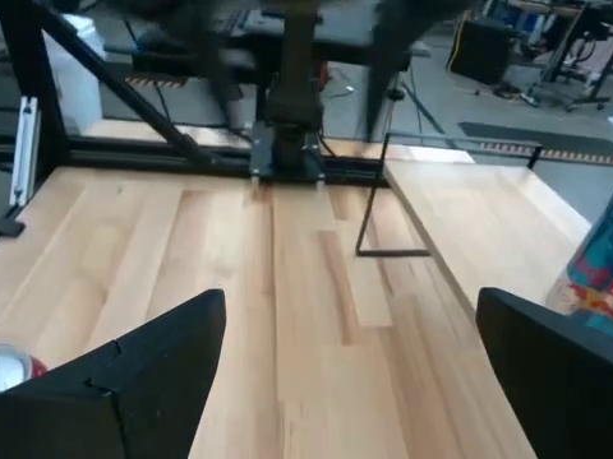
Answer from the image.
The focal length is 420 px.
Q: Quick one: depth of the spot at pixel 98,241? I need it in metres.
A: The spot at pixel 98,241 sits 0.526 m from the camera.
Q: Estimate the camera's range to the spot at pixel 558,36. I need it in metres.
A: The spot at pixel 558,36 lies at roughly 4.203 m from the camera.
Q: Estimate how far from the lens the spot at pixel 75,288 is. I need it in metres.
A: The spot at pixel 75,288 sits 0.460 m from the camera.
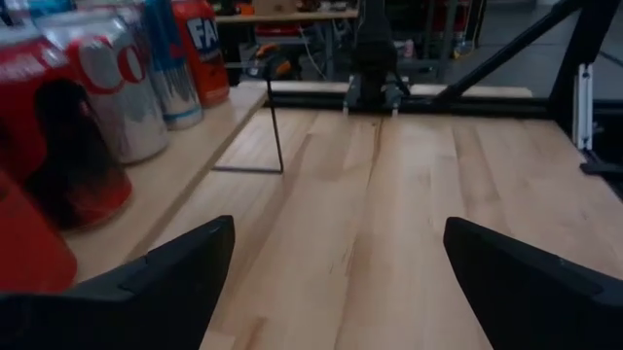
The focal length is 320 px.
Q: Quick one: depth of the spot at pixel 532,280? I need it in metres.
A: The spot at pixel 532,280 sits 0.070 m from the camera.
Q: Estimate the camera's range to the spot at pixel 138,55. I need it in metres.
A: The spot at pixel 138,55 lies at roughly 0.261 m from the camera.
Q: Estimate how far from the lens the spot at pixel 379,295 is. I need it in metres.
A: The spot at pixel 379,295 sits 0.328 m from the camera.
